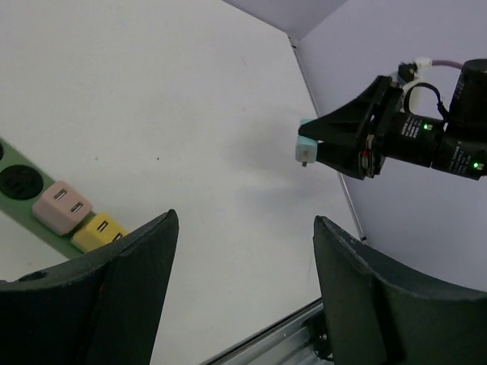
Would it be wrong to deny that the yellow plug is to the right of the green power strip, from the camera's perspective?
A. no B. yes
B. yes

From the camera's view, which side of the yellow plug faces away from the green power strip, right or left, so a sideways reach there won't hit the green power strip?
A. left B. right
B. right

